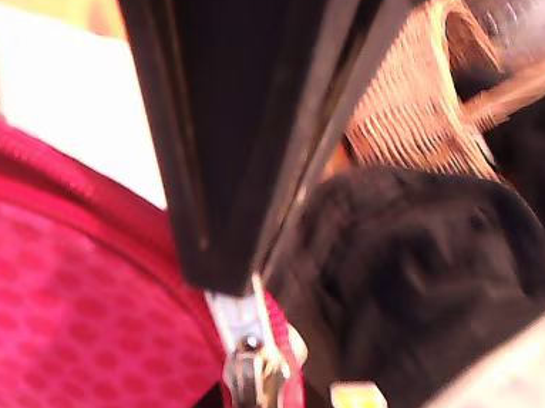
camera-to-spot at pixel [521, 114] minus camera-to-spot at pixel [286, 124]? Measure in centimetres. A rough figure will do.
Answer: 57
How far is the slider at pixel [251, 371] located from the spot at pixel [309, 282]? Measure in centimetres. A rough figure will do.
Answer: 38
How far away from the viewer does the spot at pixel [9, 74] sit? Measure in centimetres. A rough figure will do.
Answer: 37
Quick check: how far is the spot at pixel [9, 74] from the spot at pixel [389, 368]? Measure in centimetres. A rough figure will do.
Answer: 33
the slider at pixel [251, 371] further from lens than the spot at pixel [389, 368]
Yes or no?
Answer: No.
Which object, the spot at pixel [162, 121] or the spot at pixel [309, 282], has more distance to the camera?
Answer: spot at pixel [309, 282]
